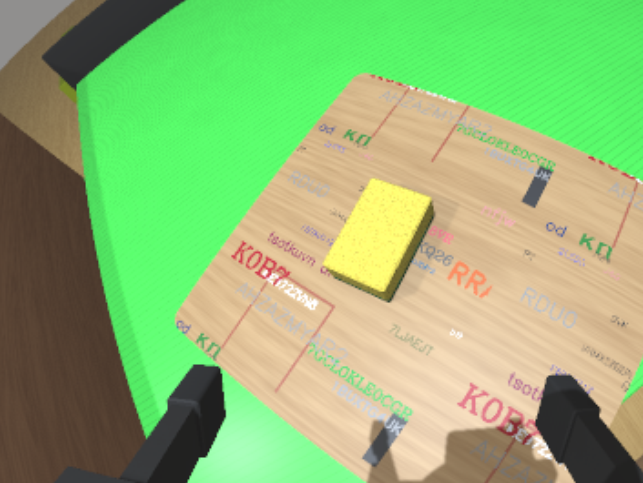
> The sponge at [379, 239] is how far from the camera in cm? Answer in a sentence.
Its depth is about 38.7 centimeters.
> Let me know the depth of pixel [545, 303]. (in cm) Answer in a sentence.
I'd say 34.6 centimeters.
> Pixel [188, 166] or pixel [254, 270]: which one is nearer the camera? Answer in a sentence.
The closer one is pixel [254, 270].
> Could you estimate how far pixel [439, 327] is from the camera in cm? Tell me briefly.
Roughly 37.0 centimeters from the viewpoint.
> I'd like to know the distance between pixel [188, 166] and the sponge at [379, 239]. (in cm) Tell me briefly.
30.9 centimeters or so.
